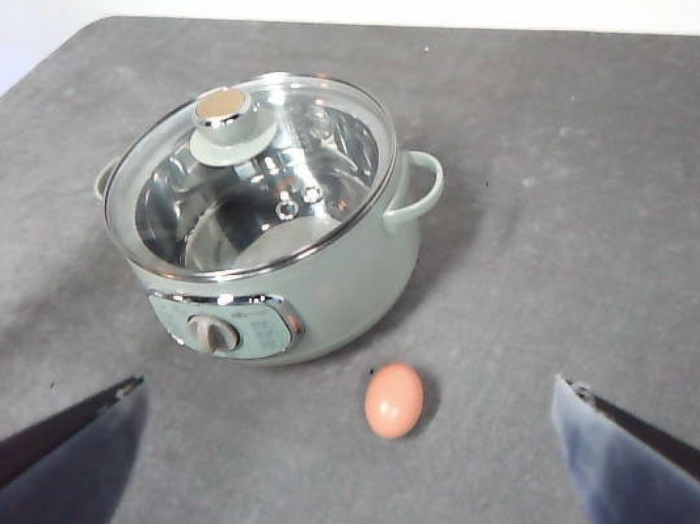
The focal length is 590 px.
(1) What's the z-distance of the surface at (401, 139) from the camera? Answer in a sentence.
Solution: The range from the camera to the surface at (401, 139) is 670 mm.
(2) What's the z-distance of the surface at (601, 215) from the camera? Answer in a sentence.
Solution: The range from the camera to the surface at (601, 215) is 540 mm.
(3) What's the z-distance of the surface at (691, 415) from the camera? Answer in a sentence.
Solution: The range from the camera to the surface at (691, 415) is 408 mm.
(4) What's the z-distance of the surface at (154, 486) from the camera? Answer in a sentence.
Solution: The range from the camera to the surface at (154, 486) is 459 mm.
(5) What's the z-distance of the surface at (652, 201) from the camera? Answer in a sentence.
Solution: The range from the camera to the surface at (652, 201) is 537 mm.
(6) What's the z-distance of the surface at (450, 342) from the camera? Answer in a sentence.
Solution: The range from the camera to the surface at (450, 342) is 488 mm.
